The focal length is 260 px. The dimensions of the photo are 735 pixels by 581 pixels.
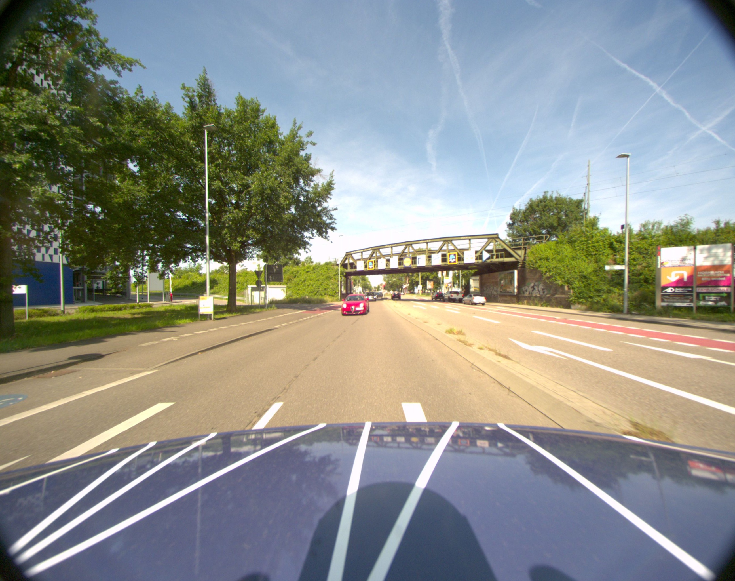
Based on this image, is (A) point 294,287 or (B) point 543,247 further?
(A) point 294,287

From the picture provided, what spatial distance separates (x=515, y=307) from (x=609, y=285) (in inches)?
286

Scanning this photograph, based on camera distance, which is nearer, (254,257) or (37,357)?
(37,357)

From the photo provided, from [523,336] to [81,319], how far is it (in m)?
24.2

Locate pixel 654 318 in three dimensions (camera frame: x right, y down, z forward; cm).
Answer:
(1617, 140, 1460)

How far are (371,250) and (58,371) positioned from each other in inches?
1523

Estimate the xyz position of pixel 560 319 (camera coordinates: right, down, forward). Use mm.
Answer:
(11381, 1528, 15352)

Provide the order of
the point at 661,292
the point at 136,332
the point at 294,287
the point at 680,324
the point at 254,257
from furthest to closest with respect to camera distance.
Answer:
the point at 294,287 → the point at 254,257 → the point at 661,292 → the point at 680,324 → the point at 136,332

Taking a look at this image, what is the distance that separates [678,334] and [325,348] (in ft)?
44.0

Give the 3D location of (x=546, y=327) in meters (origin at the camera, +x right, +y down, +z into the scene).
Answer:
(7.92, 1.53, 11.53)

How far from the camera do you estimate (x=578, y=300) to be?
20.7 metres

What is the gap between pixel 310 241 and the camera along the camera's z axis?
21.4 m

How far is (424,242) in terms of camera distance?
1449 inches

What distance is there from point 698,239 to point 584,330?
63.4ft

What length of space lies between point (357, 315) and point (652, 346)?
12958mm

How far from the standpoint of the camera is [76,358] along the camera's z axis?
6609mm

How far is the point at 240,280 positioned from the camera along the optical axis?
56.3 metres

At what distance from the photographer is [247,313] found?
1880 centimetres

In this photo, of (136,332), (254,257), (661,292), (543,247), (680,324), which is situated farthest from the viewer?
(543,247)

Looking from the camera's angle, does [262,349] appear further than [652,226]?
No

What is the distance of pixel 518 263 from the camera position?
105ft

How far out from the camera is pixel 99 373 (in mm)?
5786

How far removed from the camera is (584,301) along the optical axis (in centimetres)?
2006
